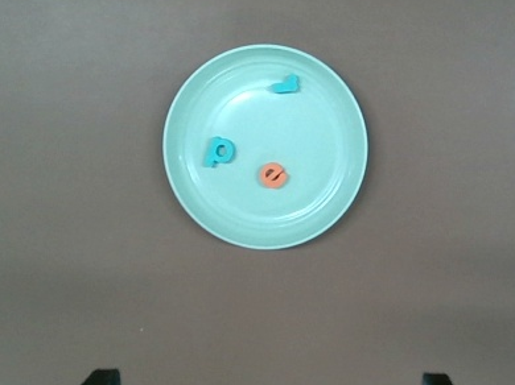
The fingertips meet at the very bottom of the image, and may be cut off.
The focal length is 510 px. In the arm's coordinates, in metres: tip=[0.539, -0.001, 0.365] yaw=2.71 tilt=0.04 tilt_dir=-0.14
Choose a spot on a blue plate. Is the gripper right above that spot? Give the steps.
Blue plate: pixel (263, 104)
Where the gripper would land: (309, 212)
Gap right in the picture ≈ -0.043 m
Gap up in the picture ≈ 0.109 m
Picture right, in the arm's axes = (cos(yaw), sin(yaw)) = (cos(2.71), sin(2.71)) = (-0.908, 0.418)
Picture up, in the arm's axes = (-sin(yaw), cos(yaw)) = (-0.418, -0.908)
Move = gap right × picture right + gap up × picture up = -0.043 × (-0.908, 0.418) + 0.109 × (-0.418, -0.908) = (-0.007, -0.117) m
New position = tip + move = (0.539, -0.001) + (-0.007, -0.117) = (0.532, -0.118) m
Distance to move = √((-0.007)² + (-0.117)²) = 0.117 m
Lined up (within 0.02 m)? 0.117 ≥ 0.02, so no
